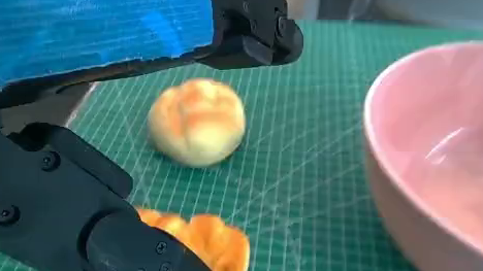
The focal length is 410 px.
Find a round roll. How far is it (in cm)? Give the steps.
Position in the image: (195, 122)
Endpoints: (148, 123), (245, 123)
Size in pixels = 245 − 148 = 97 px
Physical size ≈ 7.8 cm
Depth = focal length × physical size / size in pixels = 410 × 7.8 / 97 = 33.0 cm
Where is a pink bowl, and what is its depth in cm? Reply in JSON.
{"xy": [463, 180], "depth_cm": 28.6}
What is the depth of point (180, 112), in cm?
31.4
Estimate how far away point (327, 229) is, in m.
0.283
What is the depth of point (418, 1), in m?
1.009
